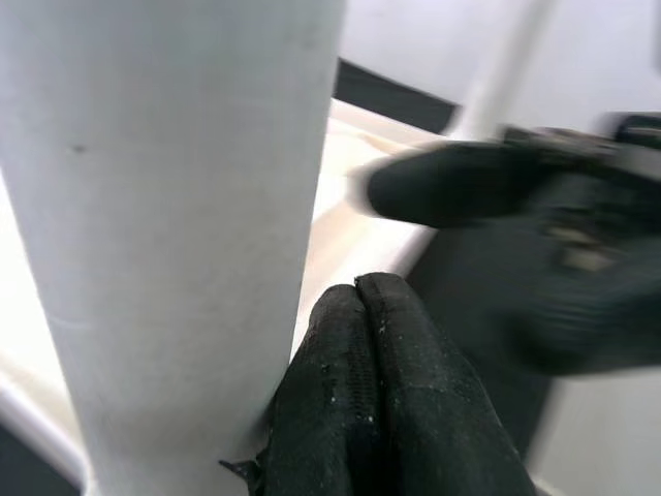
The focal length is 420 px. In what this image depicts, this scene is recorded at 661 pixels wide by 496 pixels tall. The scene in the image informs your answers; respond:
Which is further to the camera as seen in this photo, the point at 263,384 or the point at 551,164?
the point at 551,164

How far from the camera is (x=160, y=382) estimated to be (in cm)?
6.1

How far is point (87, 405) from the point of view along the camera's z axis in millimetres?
64

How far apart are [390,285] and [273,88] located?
42mm

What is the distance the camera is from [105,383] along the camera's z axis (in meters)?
0.06

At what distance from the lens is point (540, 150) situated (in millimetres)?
144

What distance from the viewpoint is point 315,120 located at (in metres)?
0.06

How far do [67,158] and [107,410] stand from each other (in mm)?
37

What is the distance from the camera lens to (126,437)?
6.5cm

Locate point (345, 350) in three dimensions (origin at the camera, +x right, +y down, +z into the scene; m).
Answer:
(0.002, 0.016, 0.066)

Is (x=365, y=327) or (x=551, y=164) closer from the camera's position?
(x=365, y=327)

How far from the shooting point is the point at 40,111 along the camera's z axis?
52 mm

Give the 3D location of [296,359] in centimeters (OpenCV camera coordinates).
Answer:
(-0.6, 1.9, 7.0)

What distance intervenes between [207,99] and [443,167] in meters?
0.10

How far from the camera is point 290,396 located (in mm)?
61

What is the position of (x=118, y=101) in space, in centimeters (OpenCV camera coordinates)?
(-2.7, -1.8, 5.2)

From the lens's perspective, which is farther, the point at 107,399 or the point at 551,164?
the point at 551,164

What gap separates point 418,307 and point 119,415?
0.05 meters

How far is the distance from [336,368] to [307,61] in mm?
44

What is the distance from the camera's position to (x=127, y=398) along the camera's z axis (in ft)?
0.20

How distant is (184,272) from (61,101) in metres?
0.03
